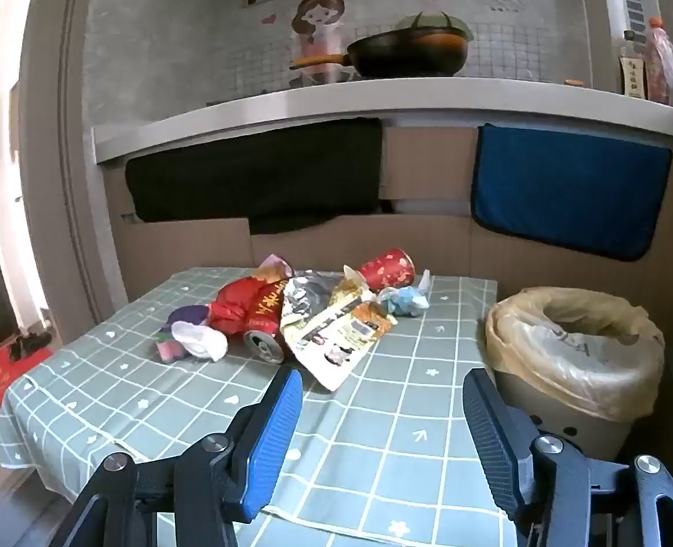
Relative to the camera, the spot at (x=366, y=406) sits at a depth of 0.322 meters.
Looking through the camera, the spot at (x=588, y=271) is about 0.532 meters away.
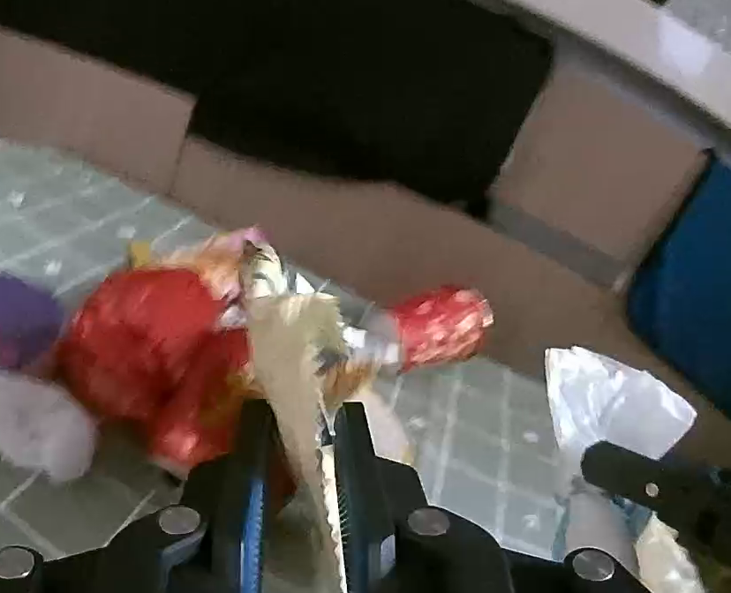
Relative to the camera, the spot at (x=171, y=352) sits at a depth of 0.246 meters.
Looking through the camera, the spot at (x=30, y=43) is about 0.483 meters away.
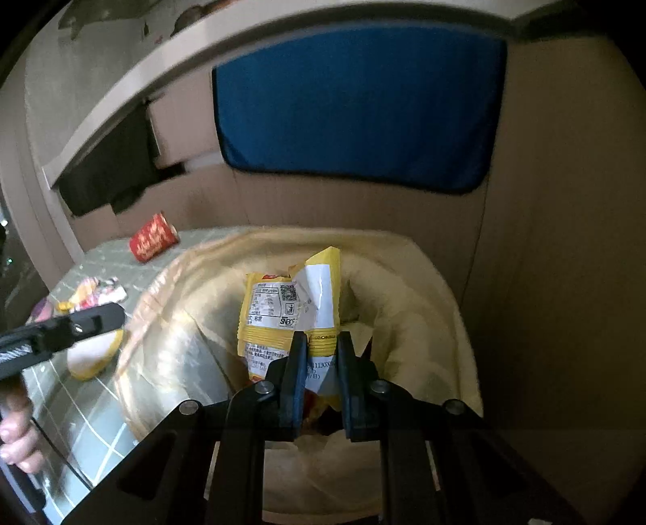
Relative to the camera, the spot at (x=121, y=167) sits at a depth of 0.362 meters.
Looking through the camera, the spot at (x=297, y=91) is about 0.240 meters away.
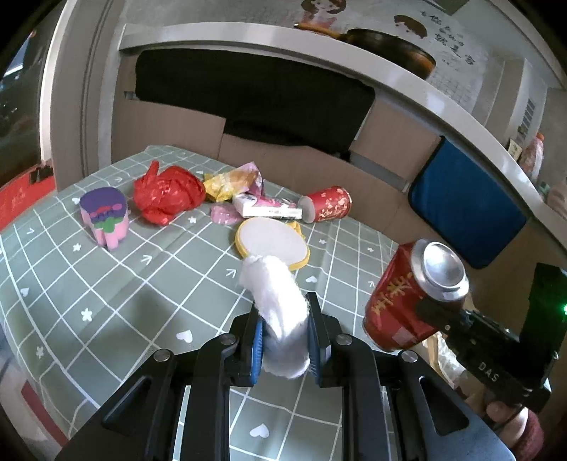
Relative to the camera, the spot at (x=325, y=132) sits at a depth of 0.392 meters.
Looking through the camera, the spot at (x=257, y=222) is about 0.320 meters away.
